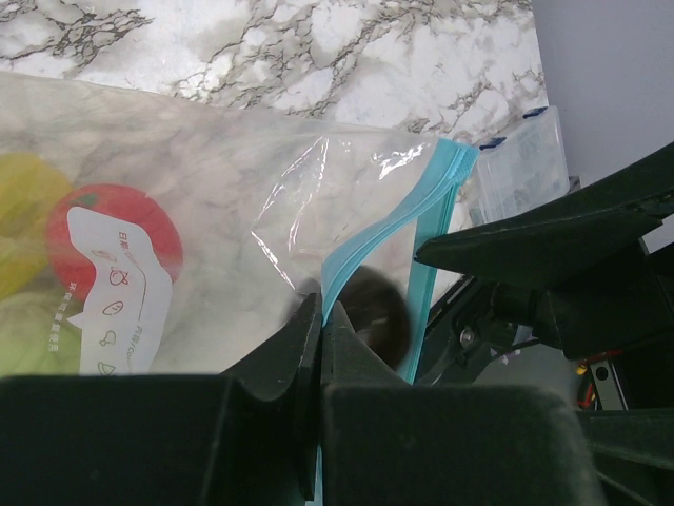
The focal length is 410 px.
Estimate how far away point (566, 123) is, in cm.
69.5
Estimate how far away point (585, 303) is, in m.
0.187
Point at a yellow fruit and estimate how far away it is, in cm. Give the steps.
Pixel: (32, 185)
Edge pixels: (35, 156), (35, 274)
Apparent span = 274 − 156 = 118 px
Real span ≈ 7.4 cm
Distance from the camera = focal length × real span / apparent span = 410 × 7.4 / 118 = 25.7 cm
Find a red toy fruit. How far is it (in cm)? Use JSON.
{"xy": [122, 202], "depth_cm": 28.9}
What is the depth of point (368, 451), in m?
0.029
